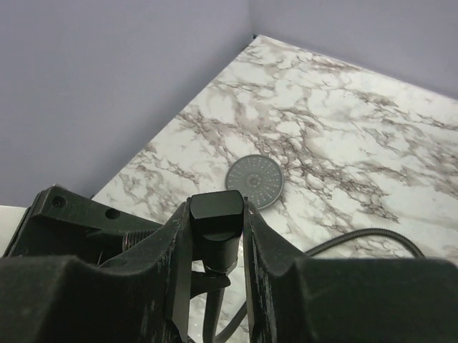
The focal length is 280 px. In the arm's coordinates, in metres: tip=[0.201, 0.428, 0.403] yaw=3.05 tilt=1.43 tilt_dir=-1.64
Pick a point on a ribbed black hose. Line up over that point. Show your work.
Ribbed black hose: at (227, 331)
Going straight down, the gripper lands at: (219, 210)
Error right in the image ~ -0.063 m, ignoring height (the point only appears right of the landing spot because of the viewpoint)
Error up in the image ~ -0.042 m
Image right, in the arm's axes = (cos(yaw), sin(yaw)) = (cos(3.05), sin(3.05)) = (-0.996, 0.091)
Image up, in the arm's axes = (-sin(yaw), cos(yaw)) = (-0.091, -0.996)
Move = error right * image right + error up * image up = -0.063 * (-0.996, 0.091) + (-0.042) * (-0.091, -0.996) = (0.067, 0.036) m
New position = tip + move = (0.201, 0.428) + (0.067, 0.036) = (0.268, 0.464) m
Length of the move = sqrt(0.067**2 + 0.036**2) = 0.076 m
Lined up before the move (within 0.02 m)? 0.076 >= 0.02, so no
